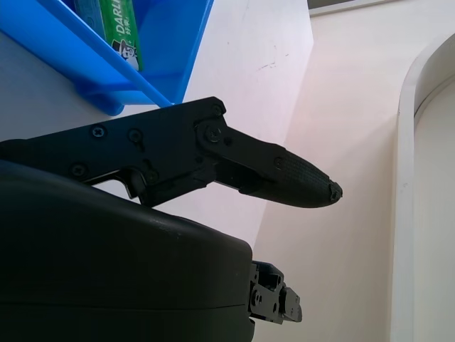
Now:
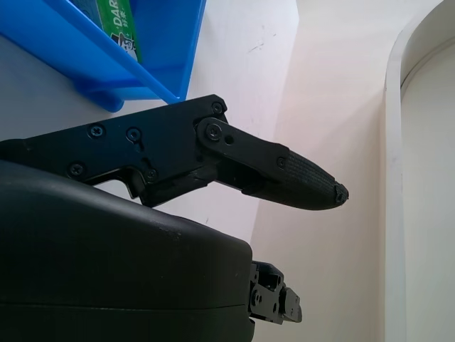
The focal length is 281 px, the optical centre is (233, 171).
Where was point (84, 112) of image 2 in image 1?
[83, 114]
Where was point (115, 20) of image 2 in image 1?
[118, 27]
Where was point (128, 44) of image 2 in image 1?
[129, 51]
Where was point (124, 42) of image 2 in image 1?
[125, 49]
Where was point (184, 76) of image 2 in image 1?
[181, 83]
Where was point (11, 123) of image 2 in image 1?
[8, 118]
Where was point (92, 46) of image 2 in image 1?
[87, 47]
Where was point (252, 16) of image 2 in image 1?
[264, 36]
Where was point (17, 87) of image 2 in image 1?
[17, 84]
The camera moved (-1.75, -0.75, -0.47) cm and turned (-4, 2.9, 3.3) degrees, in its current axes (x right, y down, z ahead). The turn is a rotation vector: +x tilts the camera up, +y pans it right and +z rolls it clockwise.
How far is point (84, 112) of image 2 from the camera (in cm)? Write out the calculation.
Match in image 1: (83, 114)
Lens distortion: small
With the camera's turn undone = (83, 114) rotated by (4, -2.9, -3.3) degrees = (58, 101)
Disparity in x = 58 − 84 = -26 px
Pixels from centre = 58 − 233 = -175 px
Depth = (focal length × move right − pixels from centre × move ahead) / disparity = (281 × (-1.75) − (-175) × (-0.47)) / (-26) = (-491.75 − 82.25) / (-26) = -574 / (-26) = 22.1 cm
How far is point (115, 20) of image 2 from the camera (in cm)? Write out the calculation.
Match in image 1: (118, 27)
Lens distortion: small
With the camera's turn undone = (118, 27) rotated by (4, -2.9, -3.3) degrees = (87, 5)
Disparity in x = 87 − 115 = -28 px
Pixels from centre = 87 − 233 = -146 px
Depth = (focal length × move right − pixels from centre × move ahead) / disparity = (281 × (-1.75) − (-146) × (-0.47)) / (-28) = (-491.75 − 68.62) / (-28) = -560.37 / (-28) = 20.0 cm
